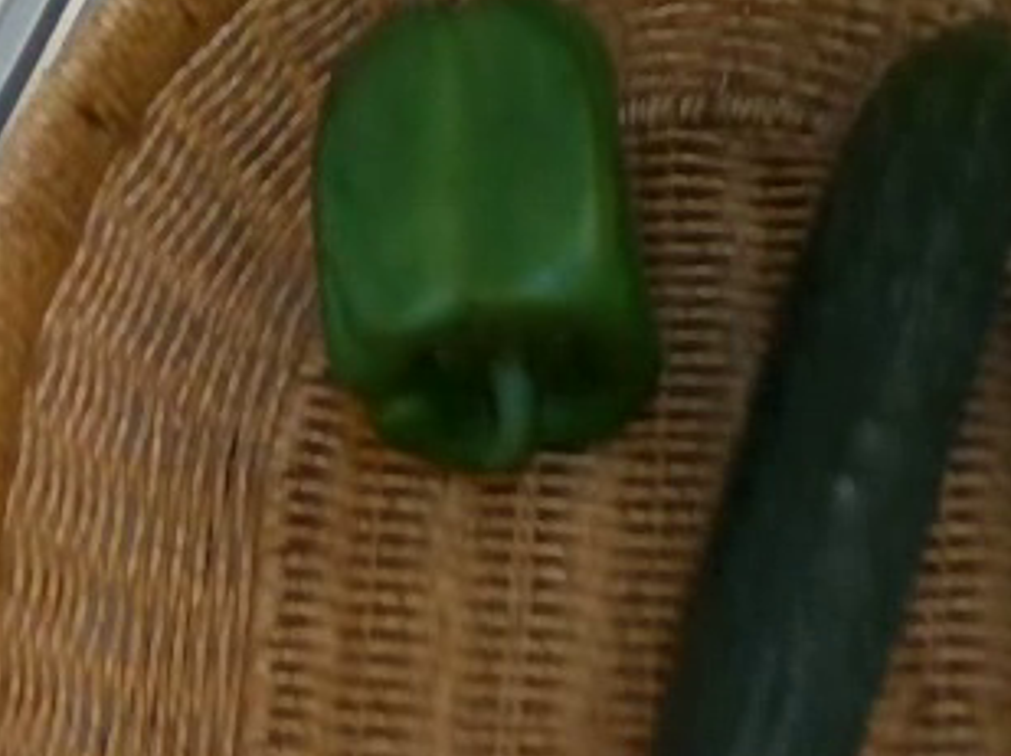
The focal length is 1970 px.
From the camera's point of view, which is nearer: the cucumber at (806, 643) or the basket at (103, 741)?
The cucumber, it seems.
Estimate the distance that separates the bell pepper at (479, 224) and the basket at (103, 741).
It comes to 133mm.
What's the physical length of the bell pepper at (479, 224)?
It measures roughly 93mm.
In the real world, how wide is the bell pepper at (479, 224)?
About 61mm, judging by the image.
